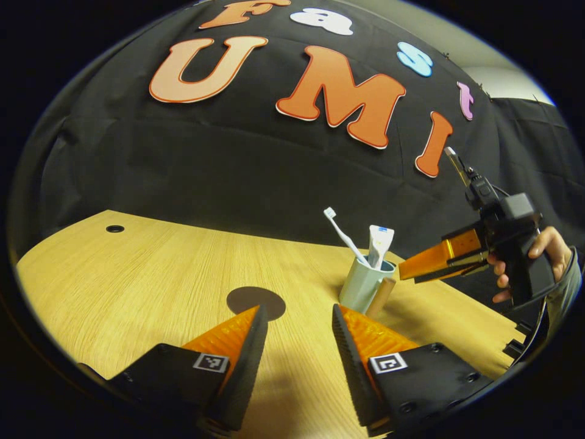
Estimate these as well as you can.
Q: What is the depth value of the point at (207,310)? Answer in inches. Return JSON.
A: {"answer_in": 9.6}
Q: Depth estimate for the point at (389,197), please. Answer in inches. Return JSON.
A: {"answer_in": 24.5}
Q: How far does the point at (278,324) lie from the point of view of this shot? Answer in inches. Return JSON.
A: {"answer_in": 10.2}
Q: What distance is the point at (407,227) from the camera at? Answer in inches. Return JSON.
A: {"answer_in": 26.3}
